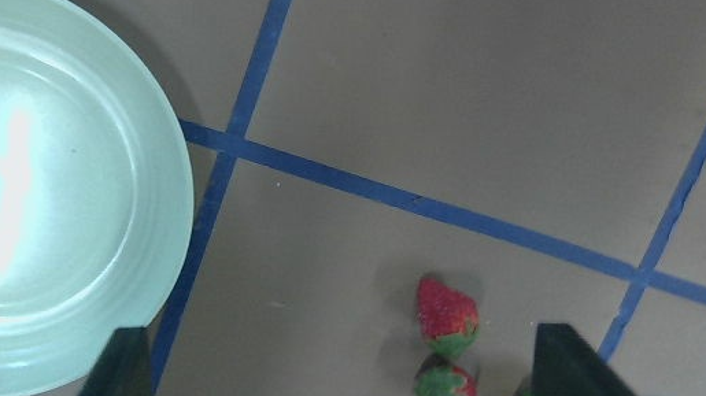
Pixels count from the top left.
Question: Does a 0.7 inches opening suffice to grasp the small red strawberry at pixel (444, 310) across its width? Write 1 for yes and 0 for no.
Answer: 0

